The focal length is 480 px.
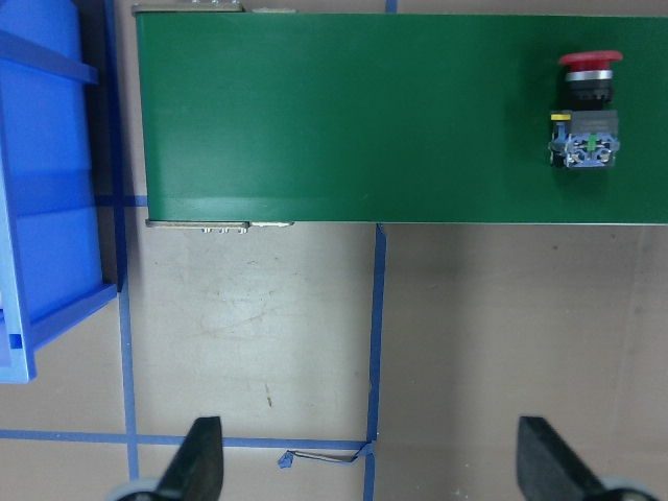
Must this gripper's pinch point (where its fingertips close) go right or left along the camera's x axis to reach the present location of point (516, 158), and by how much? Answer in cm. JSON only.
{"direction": "right", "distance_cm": 12.1}

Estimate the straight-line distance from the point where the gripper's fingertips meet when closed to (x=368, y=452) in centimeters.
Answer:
35.3

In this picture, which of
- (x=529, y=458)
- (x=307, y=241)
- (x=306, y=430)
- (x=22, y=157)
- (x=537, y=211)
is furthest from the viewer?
(x=306, y=430)

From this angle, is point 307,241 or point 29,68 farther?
point 307,241

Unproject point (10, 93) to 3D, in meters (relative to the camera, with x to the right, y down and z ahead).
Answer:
(-0.213, -0.104, 0.315)

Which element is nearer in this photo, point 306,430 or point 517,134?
point 517,134

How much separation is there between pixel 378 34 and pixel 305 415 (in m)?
0.348

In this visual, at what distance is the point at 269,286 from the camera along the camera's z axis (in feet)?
1.483

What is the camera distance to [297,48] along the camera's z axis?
0.347 meters

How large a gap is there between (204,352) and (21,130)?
241mm

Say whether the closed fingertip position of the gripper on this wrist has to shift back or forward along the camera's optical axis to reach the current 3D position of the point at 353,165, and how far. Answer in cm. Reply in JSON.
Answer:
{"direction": "forward", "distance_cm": 20.2}

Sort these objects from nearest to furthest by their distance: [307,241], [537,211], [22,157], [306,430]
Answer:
1. [22,157]
2. [537,211]
3. [307,241]
4. [306,430]

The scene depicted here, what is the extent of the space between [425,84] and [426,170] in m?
0.062

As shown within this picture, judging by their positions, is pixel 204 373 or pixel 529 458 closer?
pixel 529 458

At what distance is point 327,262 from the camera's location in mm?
447

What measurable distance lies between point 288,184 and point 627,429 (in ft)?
1.347

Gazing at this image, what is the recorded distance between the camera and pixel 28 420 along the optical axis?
0.480 m

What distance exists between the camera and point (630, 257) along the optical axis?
0.444 meters

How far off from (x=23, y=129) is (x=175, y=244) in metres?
0.154

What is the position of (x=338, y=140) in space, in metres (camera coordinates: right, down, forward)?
(0.001, -0.083, 0.359)

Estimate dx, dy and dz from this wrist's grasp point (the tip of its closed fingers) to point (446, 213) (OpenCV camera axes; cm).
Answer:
(7.1, -8.7, 20.7)

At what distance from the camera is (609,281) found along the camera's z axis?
44.8 centimetres

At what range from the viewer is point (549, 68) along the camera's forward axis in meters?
0.349

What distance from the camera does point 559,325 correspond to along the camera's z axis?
45.6 centimetres

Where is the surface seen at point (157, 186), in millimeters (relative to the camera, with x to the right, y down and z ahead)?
(-136, -50, 366)

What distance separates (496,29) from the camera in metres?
0.344

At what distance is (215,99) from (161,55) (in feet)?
0.158
